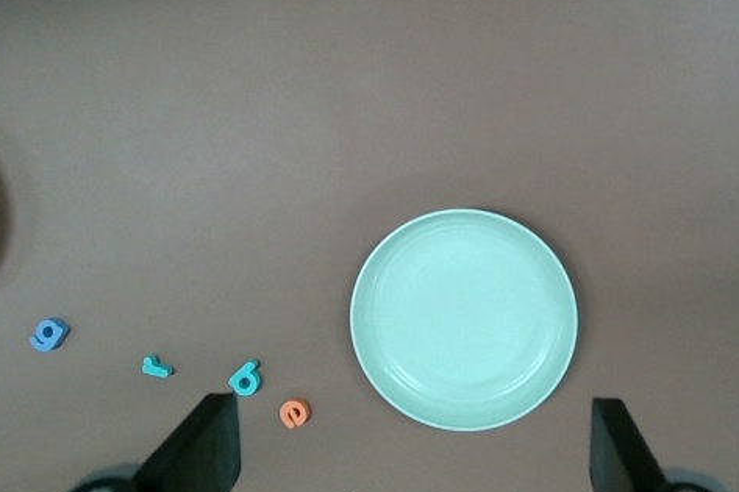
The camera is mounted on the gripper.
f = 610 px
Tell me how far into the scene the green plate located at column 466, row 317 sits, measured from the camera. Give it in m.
0.546 metres.
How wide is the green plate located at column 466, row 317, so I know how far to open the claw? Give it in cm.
20.0 centimetres.
